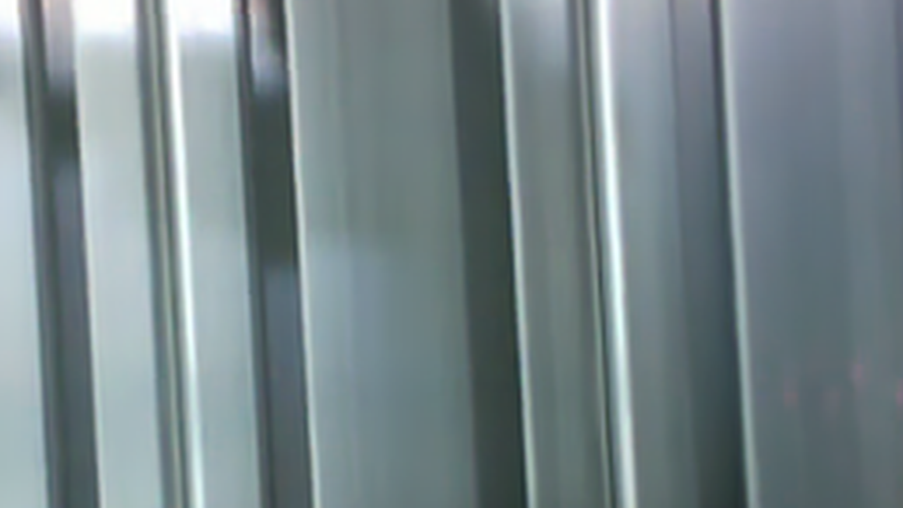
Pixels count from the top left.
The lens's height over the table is 0.29m.
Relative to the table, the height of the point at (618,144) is 0.00m.
